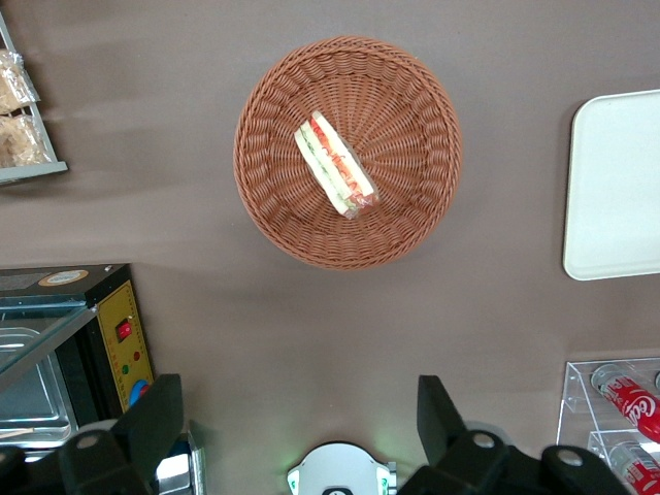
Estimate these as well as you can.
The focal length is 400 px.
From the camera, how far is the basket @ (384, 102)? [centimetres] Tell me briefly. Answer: The distance between the lens and the basket @ (384, 102) is 52.6 centimetres.
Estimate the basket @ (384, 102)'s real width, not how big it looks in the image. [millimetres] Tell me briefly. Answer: The true width of the basket @ (384, 102) is 290 millimetres.
